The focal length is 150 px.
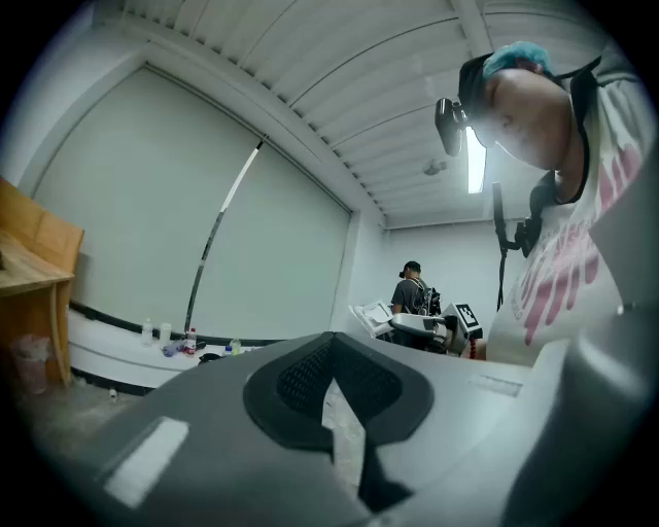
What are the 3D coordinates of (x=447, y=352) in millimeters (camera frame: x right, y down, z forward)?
(199, 158, 205)

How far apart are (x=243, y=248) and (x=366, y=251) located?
1922mm

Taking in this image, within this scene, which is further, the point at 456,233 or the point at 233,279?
the point at 456,233

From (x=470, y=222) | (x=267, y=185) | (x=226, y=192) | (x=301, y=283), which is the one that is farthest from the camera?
(x=470, y=222)

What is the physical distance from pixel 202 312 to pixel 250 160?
58.67 inches

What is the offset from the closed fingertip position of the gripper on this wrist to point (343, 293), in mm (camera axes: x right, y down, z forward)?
(182, 452, 2170)

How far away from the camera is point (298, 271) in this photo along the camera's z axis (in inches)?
70.32

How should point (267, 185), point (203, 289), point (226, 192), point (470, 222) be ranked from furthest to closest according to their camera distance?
point (470, 222) > point (267, 185) > point (226, 192) > point (203, 289)

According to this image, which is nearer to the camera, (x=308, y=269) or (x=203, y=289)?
(x=203, y=289)

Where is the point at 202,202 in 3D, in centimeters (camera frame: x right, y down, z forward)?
(-105.6, -47.8, 102.2)

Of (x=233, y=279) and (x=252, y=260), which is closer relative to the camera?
(x=233, y=279)

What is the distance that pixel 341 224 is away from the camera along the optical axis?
2431mm

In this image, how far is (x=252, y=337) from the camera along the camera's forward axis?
1.35m

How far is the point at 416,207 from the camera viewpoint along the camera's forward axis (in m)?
2.59

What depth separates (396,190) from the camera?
2329mm

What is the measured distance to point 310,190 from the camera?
1918 mm

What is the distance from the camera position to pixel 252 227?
4.511 ft

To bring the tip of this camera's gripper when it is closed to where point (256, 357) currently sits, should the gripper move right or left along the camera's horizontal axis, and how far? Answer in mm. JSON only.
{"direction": "left", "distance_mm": 46}

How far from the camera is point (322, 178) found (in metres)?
2.00

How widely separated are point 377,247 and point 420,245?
0.84m

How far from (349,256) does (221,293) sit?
70.27 inches

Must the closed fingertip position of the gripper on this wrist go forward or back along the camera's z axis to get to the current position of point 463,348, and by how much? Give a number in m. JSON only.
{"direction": "forward", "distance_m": 0.088}

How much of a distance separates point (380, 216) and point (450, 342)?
301.4 cm

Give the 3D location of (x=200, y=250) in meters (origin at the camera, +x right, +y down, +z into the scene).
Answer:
(-1.047, -0.076, 1.034)

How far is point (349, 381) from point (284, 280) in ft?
5.43

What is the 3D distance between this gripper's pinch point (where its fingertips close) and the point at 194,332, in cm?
130.0

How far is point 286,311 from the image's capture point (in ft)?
5.46
